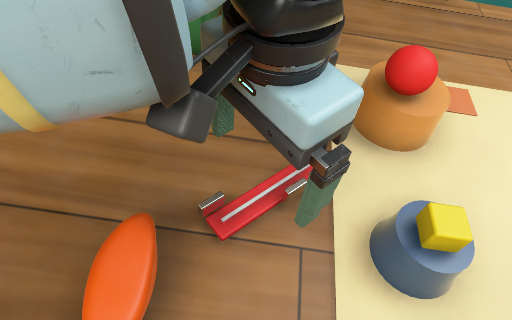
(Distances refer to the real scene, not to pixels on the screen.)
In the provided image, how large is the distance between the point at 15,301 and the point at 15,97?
0.259 metres

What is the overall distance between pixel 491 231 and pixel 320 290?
0.680 feet

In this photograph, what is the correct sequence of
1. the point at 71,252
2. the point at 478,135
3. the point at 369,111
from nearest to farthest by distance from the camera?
the point at 71,252 < the point at 369,111 < the point at 478,135

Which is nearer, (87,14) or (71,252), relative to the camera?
(87,14)

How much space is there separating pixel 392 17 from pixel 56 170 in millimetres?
587

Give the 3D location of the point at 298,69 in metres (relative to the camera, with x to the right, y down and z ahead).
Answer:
(0.024, -0.050, 0.203)

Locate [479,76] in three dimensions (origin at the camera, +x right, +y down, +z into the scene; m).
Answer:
(0.349, -0.130, 0.569)

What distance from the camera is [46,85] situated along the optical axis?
121 millimetres

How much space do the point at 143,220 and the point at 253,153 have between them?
0.556ft

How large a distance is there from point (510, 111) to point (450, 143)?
0.440 ft

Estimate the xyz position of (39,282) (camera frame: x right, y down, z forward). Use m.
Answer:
(-0.187, 0.106, 0.314)

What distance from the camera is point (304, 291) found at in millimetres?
335

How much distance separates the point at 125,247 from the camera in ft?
0.903

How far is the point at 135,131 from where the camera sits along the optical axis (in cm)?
42.7

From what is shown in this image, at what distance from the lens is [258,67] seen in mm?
206

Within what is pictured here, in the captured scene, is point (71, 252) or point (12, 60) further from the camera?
point (71, 252)

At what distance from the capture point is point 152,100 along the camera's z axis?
149 mm

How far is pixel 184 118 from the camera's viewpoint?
16.7 cm

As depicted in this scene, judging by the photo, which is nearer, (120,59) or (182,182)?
(120,59)

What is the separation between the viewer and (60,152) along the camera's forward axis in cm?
39.7

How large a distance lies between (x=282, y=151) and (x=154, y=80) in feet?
0.395

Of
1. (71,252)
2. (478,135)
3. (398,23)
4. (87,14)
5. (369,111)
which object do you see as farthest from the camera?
(398,23)

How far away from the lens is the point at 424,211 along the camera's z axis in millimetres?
323
